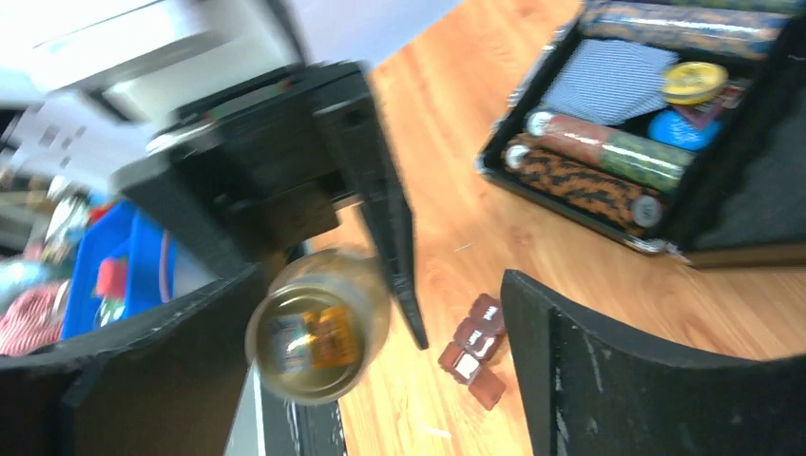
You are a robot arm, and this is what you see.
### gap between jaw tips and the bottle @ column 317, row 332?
3.3 centimetres

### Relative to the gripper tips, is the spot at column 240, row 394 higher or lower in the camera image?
lower

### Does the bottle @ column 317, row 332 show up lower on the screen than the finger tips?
yes

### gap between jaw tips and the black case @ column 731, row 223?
28.7 centimetres

